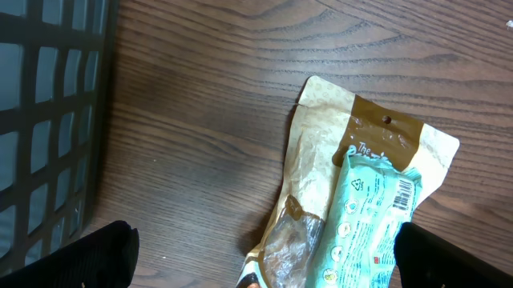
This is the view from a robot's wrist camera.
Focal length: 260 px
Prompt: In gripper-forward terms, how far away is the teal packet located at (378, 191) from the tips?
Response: 9.7cm

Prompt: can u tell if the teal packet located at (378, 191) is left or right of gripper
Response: right

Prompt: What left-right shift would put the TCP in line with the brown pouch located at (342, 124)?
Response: 7.0cm to the right

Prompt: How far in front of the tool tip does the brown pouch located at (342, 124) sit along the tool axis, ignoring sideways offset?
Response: 12.8cm

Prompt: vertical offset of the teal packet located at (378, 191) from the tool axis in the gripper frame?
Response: 5.1cm down

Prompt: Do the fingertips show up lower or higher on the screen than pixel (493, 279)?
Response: higher

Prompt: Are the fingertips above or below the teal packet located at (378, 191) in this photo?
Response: below

